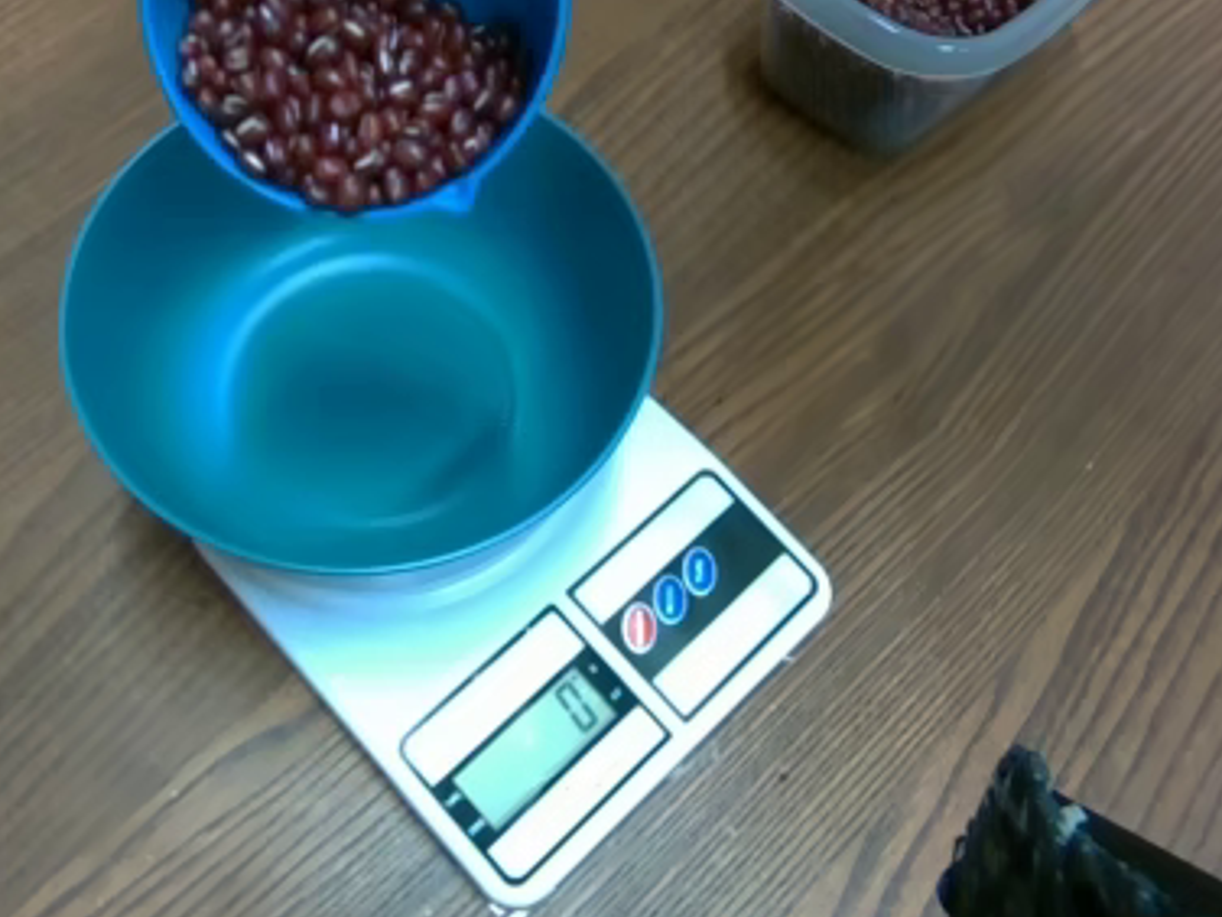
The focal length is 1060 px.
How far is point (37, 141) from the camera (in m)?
0.447
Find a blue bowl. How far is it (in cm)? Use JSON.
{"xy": [362, 382], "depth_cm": 35.6}
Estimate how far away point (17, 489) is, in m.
0.377
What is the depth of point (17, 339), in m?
0.405
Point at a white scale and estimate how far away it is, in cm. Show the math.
Pixel: (534, 668)
Edge pixels: (358, 737), (706, 449)
Apparent span = √((706 - 358)² + (737 - 449)²) = 452 px
Physical span ≈ 15.1 cm
Depth = focal length · physical span / apparent span = 1060 · 15.1 / 452 = 35.4 cm
